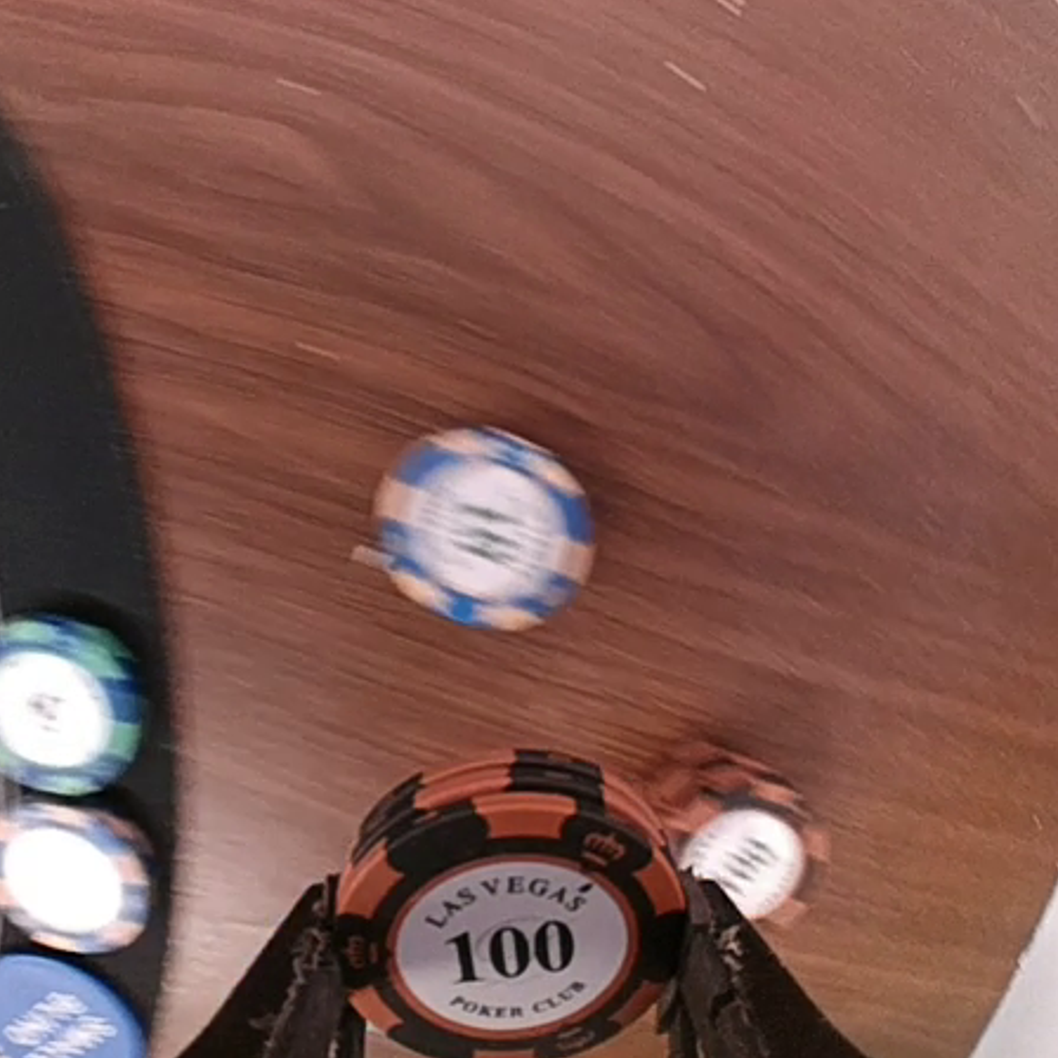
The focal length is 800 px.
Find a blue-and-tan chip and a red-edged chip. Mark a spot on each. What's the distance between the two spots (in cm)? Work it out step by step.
Blue-and-tan chip: pixel (482, 527), depth ≈ 16.6 cm
Red-edged chip: pixel (747, 848), depth ≈ 15.5 cm
Offset in the image plane ≈ 8.9 cm
Depth offset = 16.6 - 15.5 = 1.1 cm
Straight-line distance = sqrt(offset in the image plane^2 + depth offset^2) = sqrt(8.9^2 + 1.1^2) = 9.0 cm
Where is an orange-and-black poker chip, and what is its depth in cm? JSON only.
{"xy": [511, 905], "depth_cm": 7.7}
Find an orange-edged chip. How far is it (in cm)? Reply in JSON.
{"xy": [64, 872], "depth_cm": 15.4}
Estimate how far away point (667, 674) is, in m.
0.187
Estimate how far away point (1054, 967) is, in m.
0.198
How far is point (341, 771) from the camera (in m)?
0.177
